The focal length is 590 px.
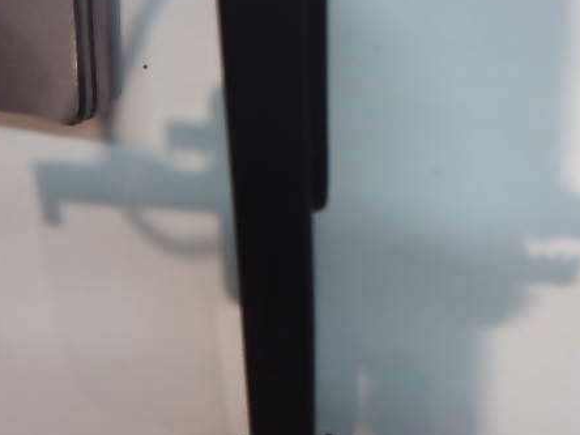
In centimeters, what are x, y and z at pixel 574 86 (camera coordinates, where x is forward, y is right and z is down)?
(13.7, 6.7, -3.1)

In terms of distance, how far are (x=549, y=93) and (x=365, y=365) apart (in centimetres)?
9.3

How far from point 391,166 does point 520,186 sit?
0.110 ft

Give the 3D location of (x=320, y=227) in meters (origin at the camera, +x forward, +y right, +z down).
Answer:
(0.164, 0.008, 0.003)

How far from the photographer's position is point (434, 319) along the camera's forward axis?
16.7 cm

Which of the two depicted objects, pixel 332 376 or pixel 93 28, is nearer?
pixel 93 28

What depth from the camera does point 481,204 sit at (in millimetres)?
152

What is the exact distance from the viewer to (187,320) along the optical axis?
0.607 feet

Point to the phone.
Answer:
[269,182]

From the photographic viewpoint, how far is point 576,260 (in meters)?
0.15

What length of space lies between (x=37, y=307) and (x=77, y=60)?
89mm

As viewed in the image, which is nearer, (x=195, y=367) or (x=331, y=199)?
(x=331, y=199)

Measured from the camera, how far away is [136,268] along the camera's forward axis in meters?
0.18

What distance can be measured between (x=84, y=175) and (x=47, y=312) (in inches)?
1.97

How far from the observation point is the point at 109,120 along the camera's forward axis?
16.6cm

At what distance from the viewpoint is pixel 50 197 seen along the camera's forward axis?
17.9 cm

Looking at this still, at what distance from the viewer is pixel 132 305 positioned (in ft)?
0.61

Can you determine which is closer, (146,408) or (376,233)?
(376,233)
